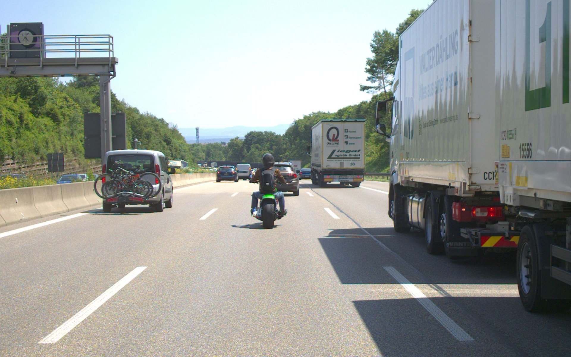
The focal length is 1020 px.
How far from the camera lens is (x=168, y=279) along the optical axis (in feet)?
42.4

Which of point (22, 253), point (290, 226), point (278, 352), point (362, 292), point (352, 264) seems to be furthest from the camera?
point (290, 226)

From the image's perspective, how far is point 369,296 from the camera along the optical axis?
450 inches

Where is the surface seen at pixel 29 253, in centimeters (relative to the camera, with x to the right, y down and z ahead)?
(-408, 126, 1640)

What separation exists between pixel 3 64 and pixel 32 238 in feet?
87.1

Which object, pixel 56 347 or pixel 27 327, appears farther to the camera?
pixel 27 327

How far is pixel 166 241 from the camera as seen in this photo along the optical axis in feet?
62.1

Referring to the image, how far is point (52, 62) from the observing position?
43.9 metres

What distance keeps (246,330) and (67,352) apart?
5.74 feet

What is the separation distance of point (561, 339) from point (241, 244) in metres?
10.1

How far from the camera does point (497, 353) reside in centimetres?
803

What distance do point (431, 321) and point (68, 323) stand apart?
3.45 m

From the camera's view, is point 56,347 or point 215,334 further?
point 215,334

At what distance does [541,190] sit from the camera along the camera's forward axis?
9.66 m

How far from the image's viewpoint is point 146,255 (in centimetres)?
1617

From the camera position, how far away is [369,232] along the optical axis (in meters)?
21.3

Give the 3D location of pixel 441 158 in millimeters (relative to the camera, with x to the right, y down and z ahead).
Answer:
(2448, -256, 15804)

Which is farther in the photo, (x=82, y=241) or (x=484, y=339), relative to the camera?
(x=82, y=241)

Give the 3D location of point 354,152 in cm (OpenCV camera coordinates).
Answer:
(410, -128, 5902)

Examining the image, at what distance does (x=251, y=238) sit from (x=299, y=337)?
36.1ft

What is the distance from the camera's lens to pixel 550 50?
30.7 ft

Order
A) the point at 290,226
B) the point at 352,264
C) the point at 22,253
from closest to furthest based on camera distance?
the point at 352,264
the point at 22,253
the point at 290,226

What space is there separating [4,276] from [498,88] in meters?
6.70
